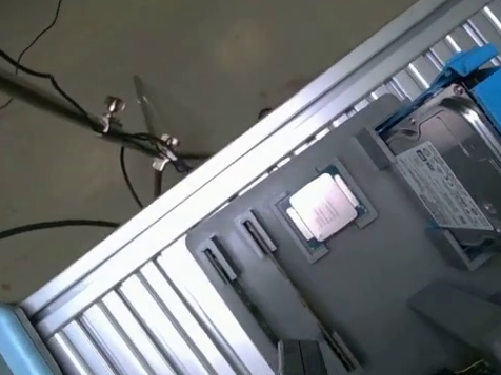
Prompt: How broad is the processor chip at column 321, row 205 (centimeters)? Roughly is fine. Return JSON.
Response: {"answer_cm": 5}

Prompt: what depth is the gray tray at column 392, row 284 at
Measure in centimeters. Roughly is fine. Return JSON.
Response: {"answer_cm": 32}

